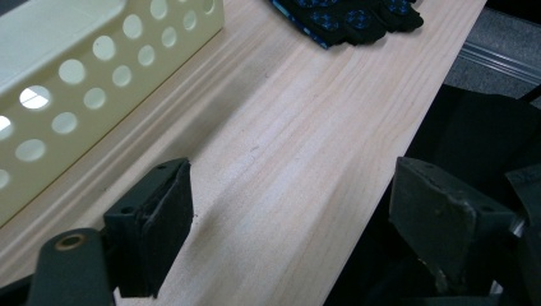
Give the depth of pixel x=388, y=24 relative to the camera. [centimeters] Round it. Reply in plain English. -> Roughly 16 cm from the viewpoint.
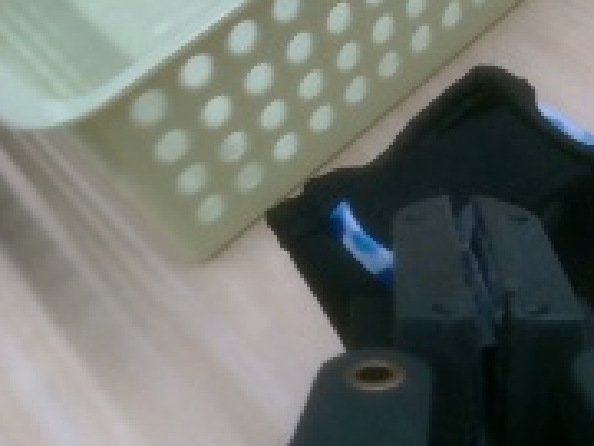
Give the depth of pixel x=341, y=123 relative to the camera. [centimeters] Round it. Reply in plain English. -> Roughly 23 cm from the viewpoint.
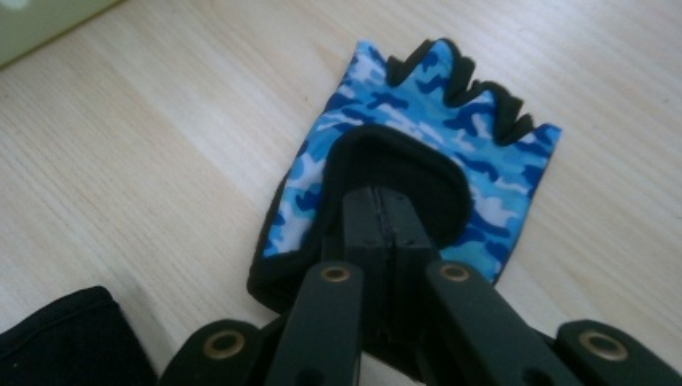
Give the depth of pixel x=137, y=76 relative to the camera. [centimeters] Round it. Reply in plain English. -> Roughly 14 cm from the viewpoint.
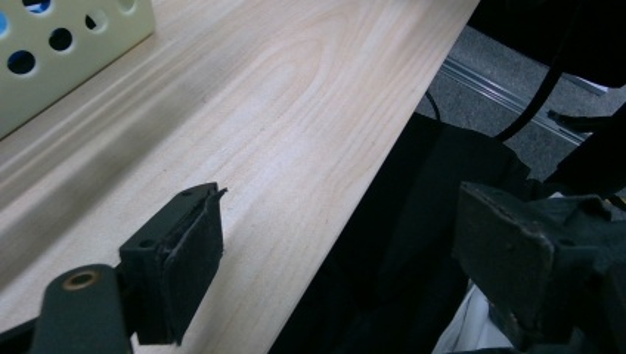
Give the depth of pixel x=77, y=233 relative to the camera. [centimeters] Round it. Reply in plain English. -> Roughly 11 cm from the viewpoint.
